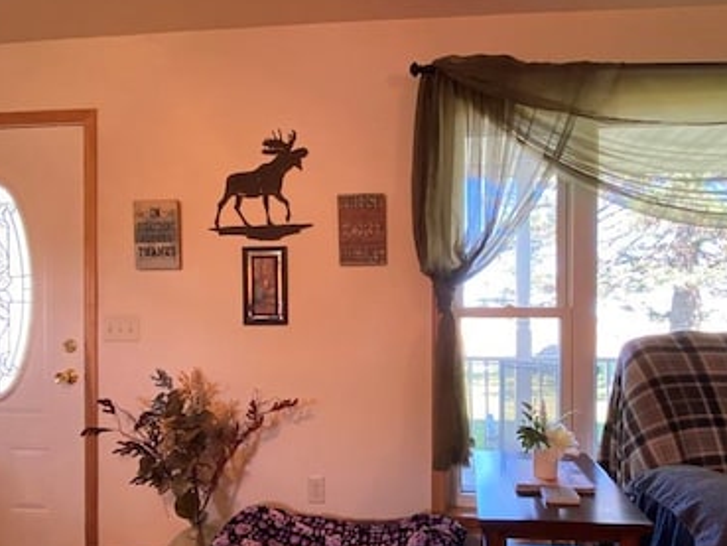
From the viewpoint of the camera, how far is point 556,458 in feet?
4.68

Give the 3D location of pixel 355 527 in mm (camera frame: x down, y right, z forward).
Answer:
(1035, -19, 1956)

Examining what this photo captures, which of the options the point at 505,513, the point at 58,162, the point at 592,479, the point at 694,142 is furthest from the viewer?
the point at 58,162

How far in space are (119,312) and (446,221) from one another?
1496mm

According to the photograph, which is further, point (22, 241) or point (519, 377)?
point (22, 241)

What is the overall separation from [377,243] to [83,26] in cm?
156

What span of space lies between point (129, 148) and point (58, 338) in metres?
0.90

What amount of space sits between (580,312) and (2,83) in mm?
2762

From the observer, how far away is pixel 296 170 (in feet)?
7.35

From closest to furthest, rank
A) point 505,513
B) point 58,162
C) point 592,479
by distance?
point 505,513
point 592,479
point 58,162

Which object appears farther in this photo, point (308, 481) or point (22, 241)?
point (22, 241)

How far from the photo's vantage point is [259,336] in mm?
2232

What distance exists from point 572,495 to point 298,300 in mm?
1338

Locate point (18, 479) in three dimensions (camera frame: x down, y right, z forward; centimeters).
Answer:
(95, -152, 238)

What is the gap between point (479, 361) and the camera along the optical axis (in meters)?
2.09

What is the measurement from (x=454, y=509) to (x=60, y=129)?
2417mm

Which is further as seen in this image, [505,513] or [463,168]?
[463,168]

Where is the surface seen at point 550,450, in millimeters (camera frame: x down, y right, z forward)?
(545, 579, 1431)

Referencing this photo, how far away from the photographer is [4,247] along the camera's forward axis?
99.5 inches

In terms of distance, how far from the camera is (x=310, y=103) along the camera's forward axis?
7.41ft

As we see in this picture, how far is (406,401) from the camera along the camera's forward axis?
2070 mm

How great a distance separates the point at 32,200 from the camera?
2.50 metres

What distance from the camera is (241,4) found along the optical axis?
218 centimetres
